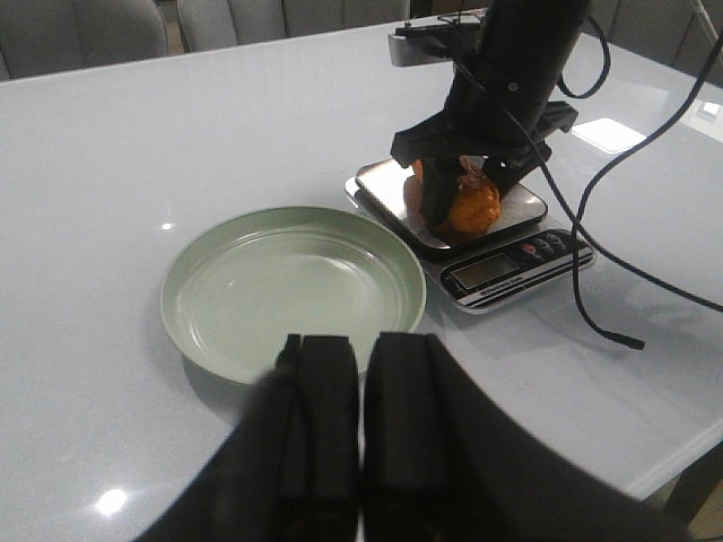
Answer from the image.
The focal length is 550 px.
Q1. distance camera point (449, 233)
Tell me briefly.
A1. Somewhere near 45.9 cm.

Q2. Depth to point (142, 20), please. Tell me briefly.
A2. Close to 98.2 cm.

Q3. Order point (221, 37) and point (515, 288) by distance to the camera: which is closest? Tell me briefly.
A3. point (515, 288)

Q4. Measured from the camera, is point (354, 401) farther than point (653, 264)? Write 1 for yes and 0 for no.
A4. 0

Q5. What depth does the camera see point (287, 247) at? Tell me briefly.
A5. Estimated at 48.2 cm.

